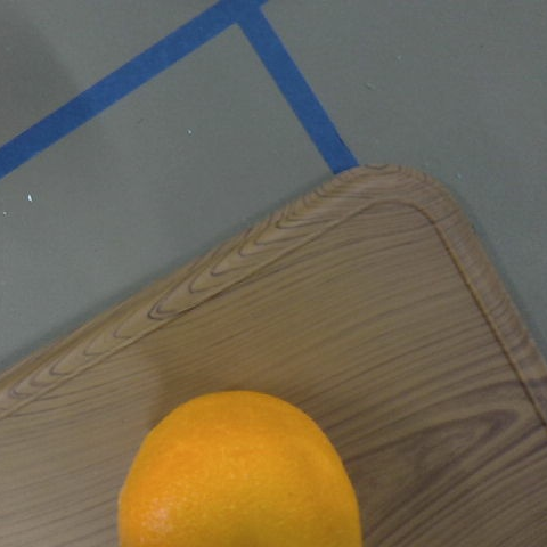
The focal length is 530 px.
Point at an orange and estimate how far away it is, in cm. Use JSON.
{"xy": [242, 474], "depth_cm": 14.2}
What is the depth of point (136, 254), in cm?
20.5
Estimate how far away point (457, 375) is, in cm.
19.0
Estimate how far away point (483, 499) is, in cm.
19.1
